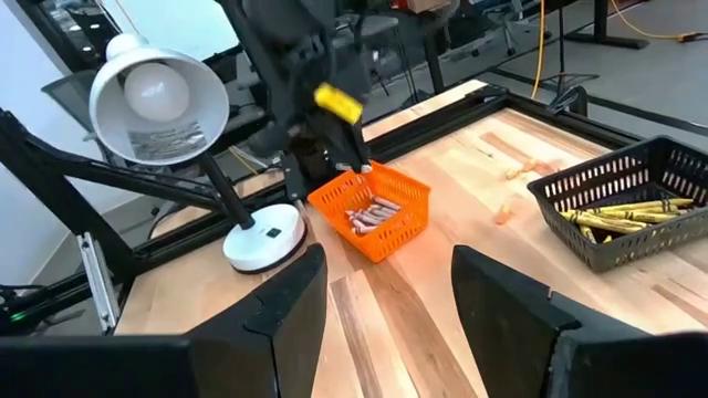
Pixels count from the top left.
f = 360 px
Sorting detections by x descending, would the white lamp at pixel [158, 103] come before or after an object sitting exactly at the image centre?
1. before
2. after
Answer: 2
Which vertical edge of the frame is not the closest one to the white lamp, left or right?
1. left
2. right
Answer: 2
